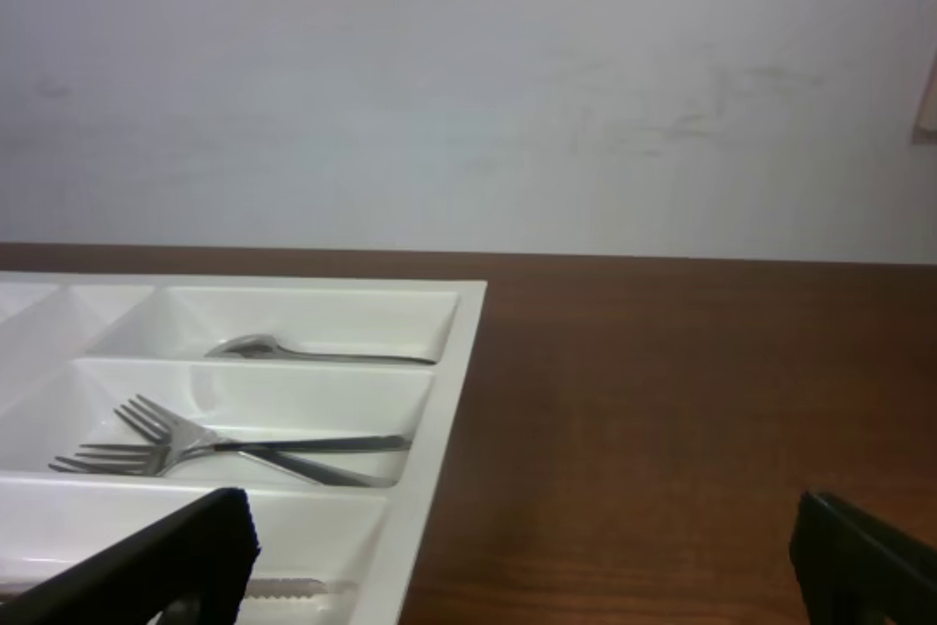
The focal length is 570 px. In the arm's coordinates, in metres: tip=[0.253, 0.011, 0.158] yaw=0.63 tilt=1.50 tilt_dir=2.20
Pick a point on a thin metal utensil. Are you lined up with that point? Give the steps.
Thin metal utensil: pixel (254, 346)
Going straight down, the gripper lands: below the picture
Gap right in the picture: about -0.209 m
Gap up in the picture: about 0.306 m
Picture right, in the arm's axes = (cos(yaw), sin(yaw)) = (cos(0.63), sin(0.63)) = (0.808, 0.589)
Picture up, in the arm's axes = (-sin(yaw), cos(yaw)) = (-0.589, 0.808)
Move = gap right * picture right + gap up * picture up = -0.209 * (0.808, 0.589) + 0.306 * (-0.589, 0.808) = (-0.349, 0.124) m
Target = tip + move = (0.253, 0.011) + (-0.349, 0.124) = (-0.096, 0.135) m
Distance to move = sqrt((-0.349)^2 + 0.124^2) = 0.370 m
Lined up (within 0.02 m)? 0.370 >= 0.02, so no
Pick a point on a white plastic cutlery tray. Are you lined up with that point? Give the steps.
White plastic cutlery tray: pixel (134, 332)
Going straight down, the gripper lands: below the picture
Gap right in the picture: about -0.289 m
Gap up in the picture: about 0.291 m
Picture right, in the arm's axes = (cos(yaw), sin(yaw)) = (cos(0.63), sin(0.63)) = (0.808, 0.589)
Picture up, in the arm's axes = (-sin(yaw), cos(yaw)) = (-0.589, 0.808)
Move = gap right * picture right + gap up * picture up = -0.289 * (0.808, 0.589) + 0.291 * (-0.589, 0.808) = (-0.405, 0.065) m
Target = tip + move = (0.253, 0.011) + (-0.405, 0.065) = (-0.152, 0.076) m
Distance to move = sqrt((-0.405)^2 + 0.065^2) = 0.410 m
Lined up (within 0.02 m)? 0.410 >= 0.02, so no
